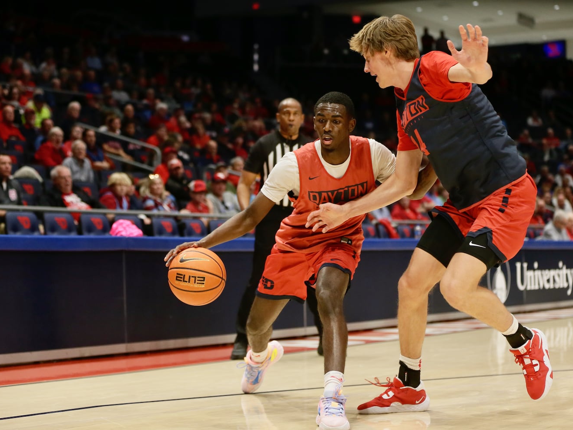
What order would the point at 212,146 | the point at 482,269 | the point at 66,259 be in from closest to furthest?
1. the point at 482,269
2. the point at 66,259
3. the point at 212,146

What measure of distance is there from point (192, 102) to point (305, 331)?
11308 mm

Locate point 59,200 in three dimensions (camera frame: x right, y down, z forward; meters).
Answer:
(-2.66, -0.17, 8.60)

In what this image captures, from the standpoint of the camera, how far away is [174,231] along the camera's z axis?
8.55 metres

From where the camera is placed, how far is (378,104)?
2426cm

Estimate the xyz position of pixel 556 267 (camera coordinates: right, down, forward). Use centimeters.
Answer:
(422, 81, 1122)

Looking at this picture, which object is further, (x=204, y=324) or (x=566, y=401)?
(x=204, y=324)

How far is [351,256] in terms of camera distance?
4018 mm

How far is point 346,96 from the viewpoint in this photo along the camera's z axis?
13.5 feet

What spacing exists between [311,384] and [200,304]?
113 cm

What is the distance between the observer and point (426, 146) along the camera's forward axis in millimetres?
3568

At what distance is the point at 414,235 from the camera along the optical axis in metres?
11.8

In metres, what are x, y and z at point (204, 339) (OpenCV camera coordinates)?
(-0.77, 1.18, 6.87)

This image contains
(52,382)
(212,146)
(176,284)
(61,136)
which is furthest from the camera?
(212,146)

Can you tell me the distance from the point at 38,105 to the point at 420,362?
10.0 m

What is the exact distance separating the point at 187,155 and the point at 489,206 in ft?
31.8

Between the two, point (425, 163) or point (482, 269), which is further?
point (425, 163)

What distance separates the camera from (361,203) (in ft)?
12.2

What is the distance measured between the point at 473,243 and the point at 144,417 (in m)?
1.86

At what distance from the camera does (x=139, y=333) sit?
21.0ft

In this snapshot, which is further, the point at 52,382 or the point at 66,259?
the point at 66,259

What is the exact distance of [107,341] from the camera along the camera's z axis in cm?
619

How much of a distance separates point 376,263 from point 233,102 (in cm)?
1153
